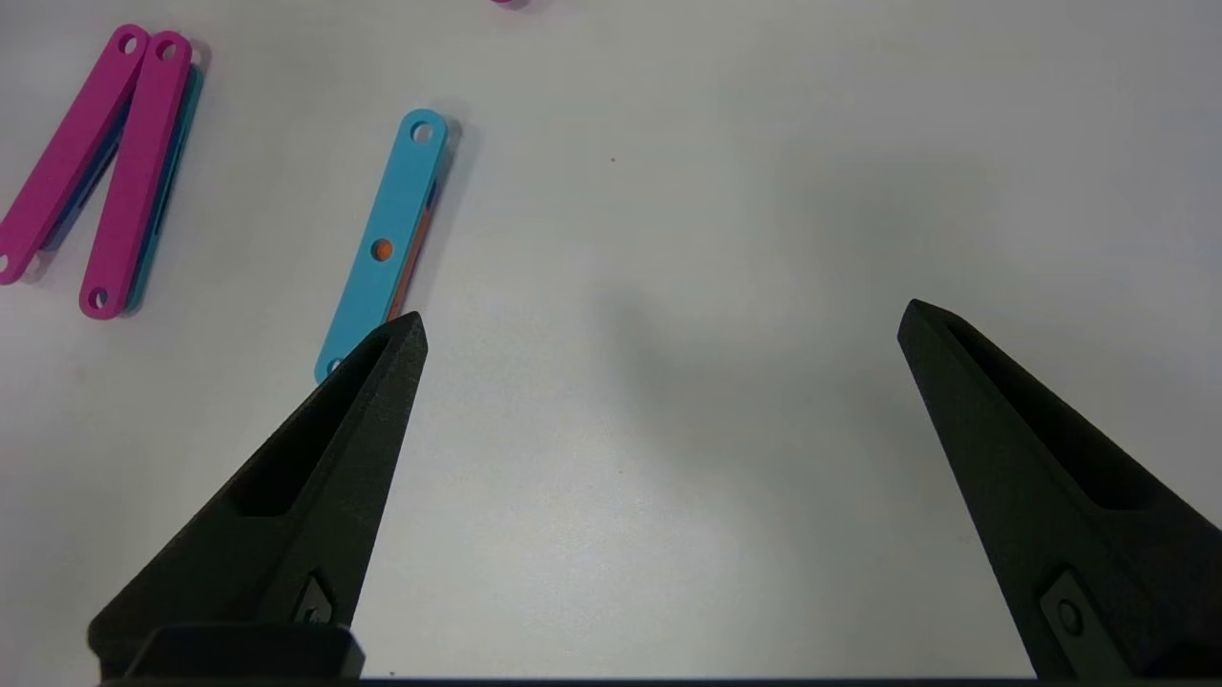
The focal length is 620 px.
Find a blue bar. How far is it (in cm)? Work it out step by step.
Position in the image: (388, 238)
Endpoints: (359, 242), (413, 261)
Size in the image = √((413 - 359)² + (261 - 242)²) = 57 px
Actual size ≈ 2.2 cm
Depth = focal length × actual size / size in the image = 620 × 2.2 / 57 = 23.9 cm
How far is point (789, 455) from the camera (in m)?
0.225
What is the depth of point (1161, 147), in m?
0.221
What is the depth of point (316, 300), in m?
0.258
